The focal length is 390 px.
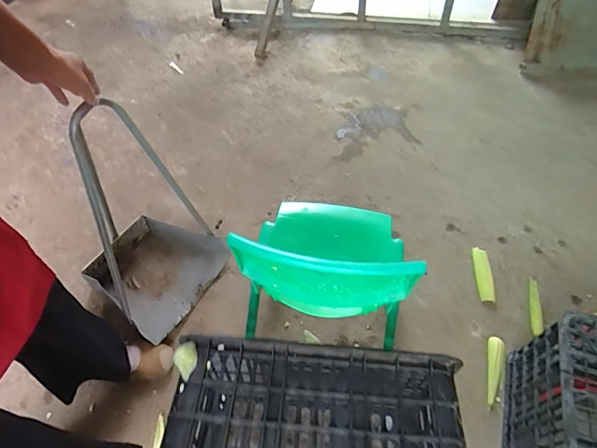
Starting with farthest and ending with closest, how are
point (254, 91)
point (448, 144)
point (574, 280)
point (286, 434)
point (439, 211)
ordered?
point (254, 91)
point (448, 144)
point (439, 211)
point (574, 280)
point (286, 434)

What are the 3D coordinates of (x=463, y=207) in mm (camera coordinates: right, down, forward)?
(513, -50, 1197)

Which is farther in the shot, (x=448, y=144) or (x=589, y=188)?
(x=448, y=144)

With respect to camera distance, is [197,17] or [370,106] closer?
[370,106]

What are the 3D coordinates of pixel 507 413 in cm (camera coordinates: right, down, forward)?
(47.0, 42.5, 86.5)

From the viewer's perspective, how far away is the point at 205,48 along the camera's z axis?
1891 millimetres

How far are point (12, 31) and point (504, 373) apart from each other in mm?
1106

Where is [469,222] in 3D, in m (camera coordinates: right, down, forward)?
(0.514, -0.005, 1.160)

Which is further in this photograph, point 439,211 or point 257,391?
point 439,211

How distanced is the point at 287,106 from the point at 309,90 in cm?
13.9

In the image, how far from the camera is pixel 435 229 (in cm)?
115.5

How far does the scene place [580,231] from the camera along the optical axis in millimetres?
1100

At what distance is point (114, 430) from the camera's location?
2.833ft

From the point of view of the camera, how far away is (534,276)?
3.413ft

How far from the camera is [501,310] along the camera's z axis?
3.292 ft

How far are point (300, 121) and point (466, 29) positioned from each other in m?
0.848

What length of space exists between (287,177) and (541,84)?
1.066 m

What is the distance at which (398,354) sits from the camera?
2.073 feet

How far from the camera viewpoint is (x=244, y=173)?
1335mm

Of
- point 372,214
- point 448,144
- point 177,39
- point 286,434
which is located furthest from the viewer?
point 177,39

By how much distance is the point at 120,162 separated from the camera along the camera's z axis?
1382 millimetres

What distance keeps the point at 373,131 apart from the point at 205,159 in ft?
1.995

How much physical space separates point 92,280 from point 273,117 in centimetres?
87.8
